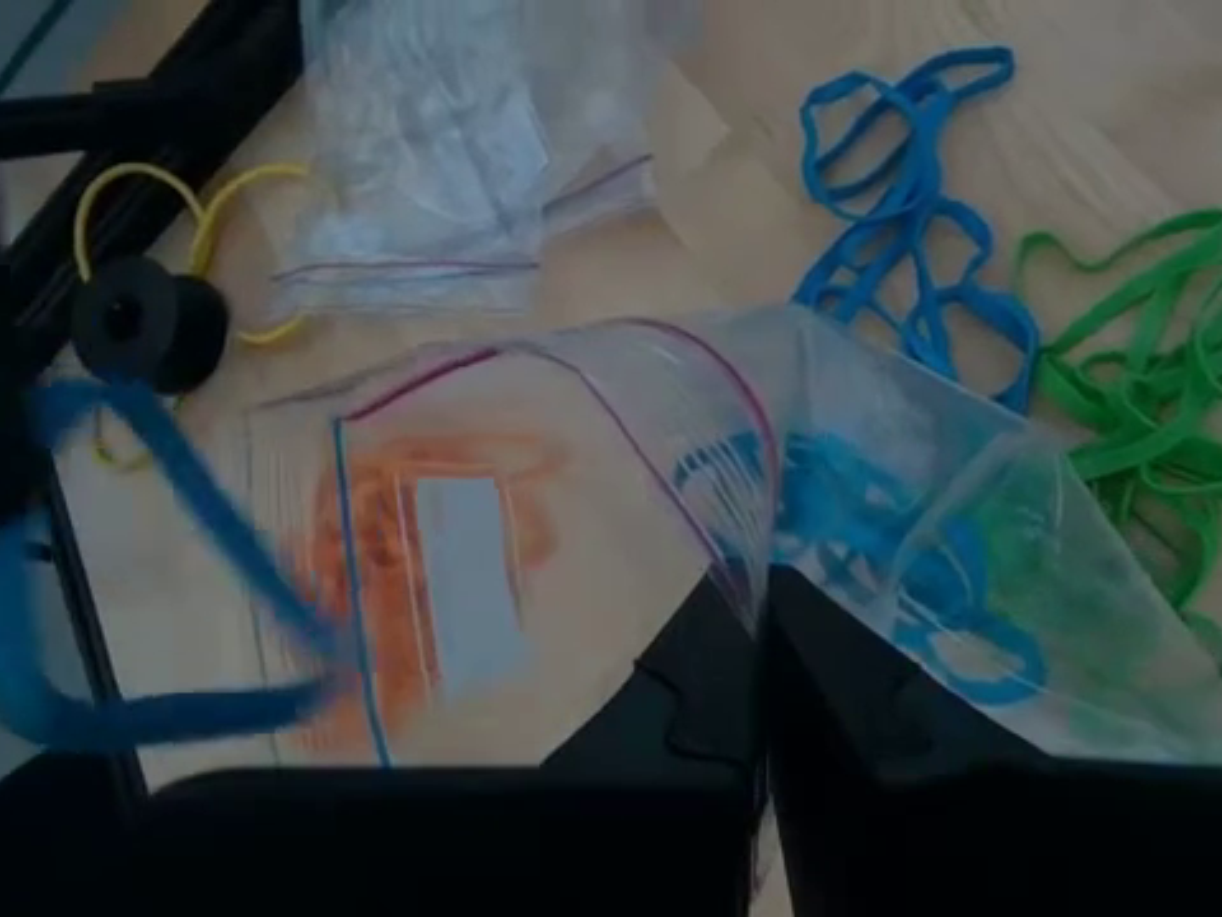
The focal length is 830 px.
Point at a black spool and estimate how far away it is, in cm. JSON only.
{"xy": [148, 314], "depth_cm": 41.7}
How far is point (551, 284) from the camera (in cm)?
35.5
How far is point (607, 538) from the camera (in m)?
0.32
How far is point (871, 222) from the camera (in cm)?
29.5
